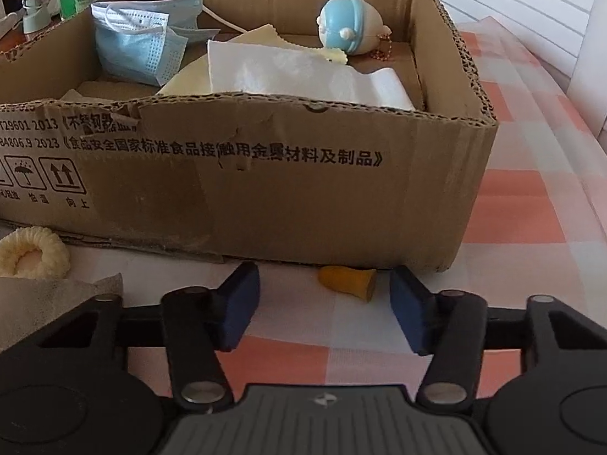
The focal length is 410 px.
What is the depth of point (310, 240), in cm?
15.7
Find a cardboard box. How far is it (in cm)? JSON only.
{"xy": [301, 180], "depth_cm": 13.8}
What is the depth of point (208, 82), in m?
0.247
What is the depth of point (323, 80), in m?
0.222
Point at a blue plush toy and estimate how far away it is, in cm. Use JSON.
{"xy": [349, 23], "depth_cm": 28.0}
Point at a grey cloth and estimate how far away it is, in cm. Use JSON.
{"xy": [14, 306], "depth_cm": 11.8}
